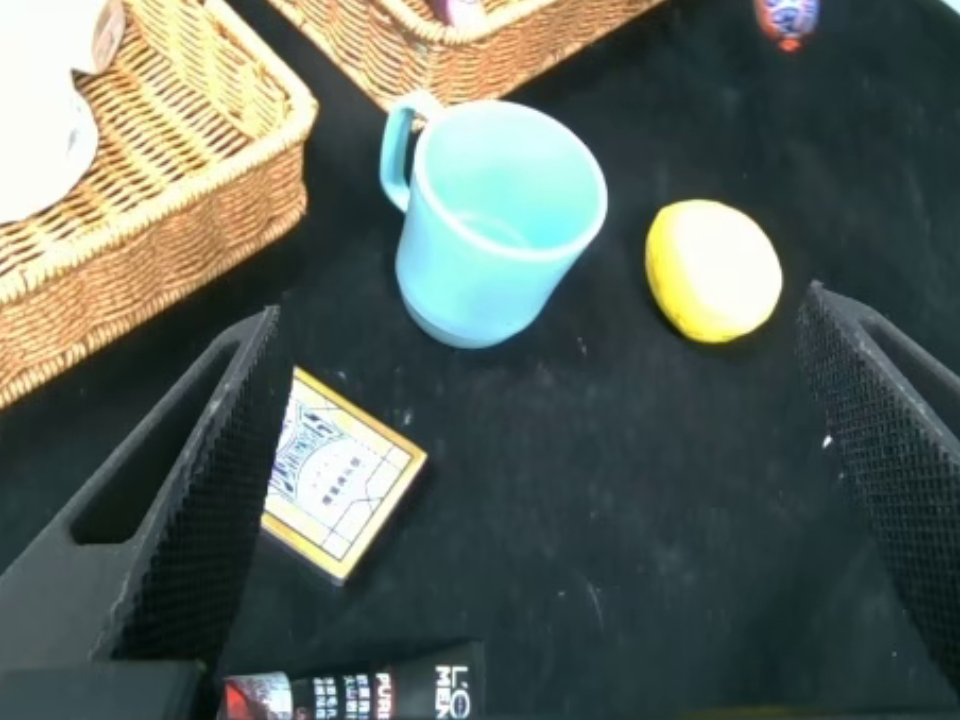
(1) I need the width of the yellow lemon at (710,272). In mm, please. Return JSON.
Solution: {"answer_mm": 68}
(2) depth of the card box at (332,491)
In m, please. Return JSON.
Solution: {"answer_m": 0.274}
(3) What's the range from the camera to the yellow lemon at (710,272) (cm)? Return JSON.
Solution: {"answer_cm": 34.5}
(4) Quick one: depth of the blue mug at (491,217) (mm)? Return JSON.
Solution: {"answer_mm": 338}
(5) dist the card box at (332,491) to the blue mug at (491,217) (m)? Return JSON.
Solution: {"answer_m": 0.151}
